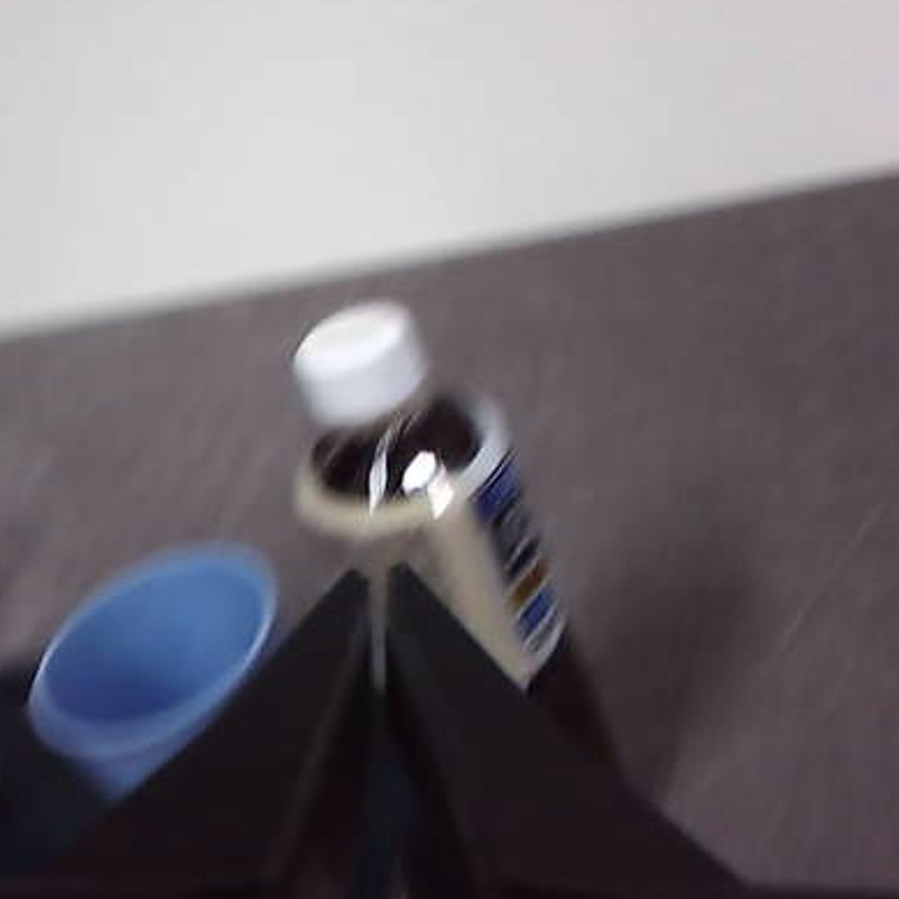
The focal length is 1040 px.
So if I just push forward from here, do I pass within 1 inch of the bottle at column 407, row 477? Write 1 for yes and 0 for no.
0
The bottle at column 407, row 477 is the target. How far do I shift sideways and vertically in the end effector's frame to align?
0.3 inches to the right; 2.1 inches down
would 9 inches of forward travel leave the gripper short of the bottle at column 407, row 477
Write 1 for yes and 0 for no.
0
